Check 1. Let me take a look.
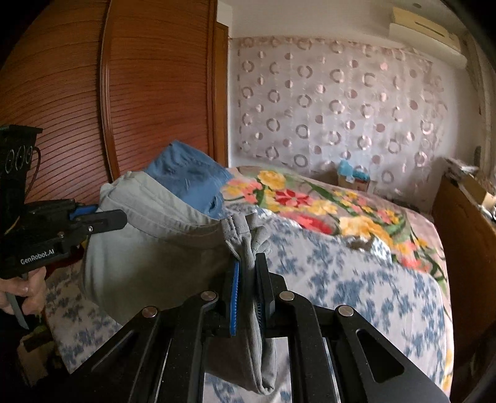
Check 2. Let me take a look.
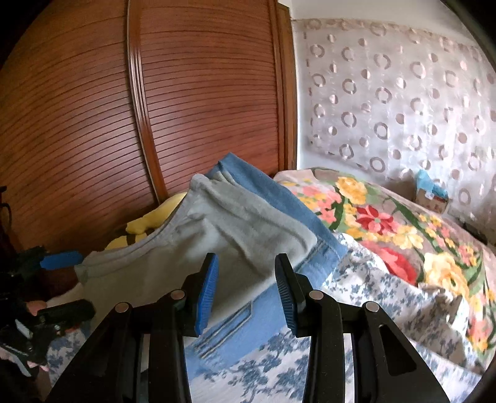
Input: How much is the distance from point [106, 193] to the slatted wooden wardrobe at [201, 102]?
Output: ~1.6 feet.
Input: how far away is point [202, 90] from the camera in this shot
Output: ~2.0 feet.
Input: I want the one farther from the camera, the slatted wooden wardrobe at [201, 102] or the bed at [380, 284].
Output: The slatted wooden wardrobe.
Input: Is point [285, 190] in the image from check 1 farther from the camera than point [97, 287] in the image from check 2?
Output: Yes.
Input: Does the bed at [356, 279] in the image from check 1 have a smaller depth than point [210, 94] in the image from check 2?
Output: Yes.
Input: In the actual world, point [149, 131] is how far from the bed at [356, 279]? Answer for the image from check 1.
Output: ~3.0 feet.
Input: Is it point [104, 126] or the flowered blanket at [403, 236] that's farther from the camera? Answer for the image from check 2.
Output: The flowered blanket at [403, 236].
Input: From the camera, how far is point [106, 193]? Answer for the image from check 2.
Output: ~1.8 feet.
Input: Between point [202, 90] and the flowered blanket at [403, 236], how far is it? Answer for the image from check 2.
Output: ~3.2 feet.
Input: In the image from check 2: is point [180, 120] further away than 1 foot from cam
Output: Yes.
